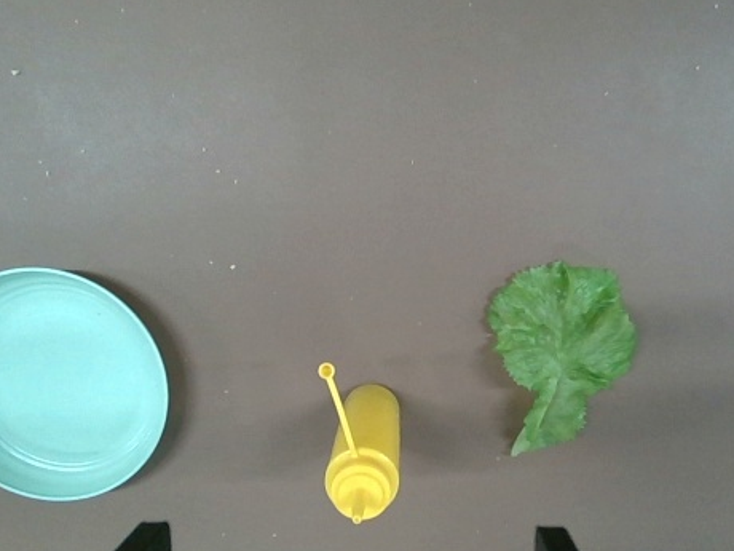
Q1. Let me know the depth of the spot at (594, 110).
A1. about 0.484 m

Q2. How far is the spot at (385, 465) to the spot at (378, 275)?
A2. about 0.172 m

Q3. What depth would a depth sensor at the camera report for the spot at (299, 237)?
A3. about 0.508 m

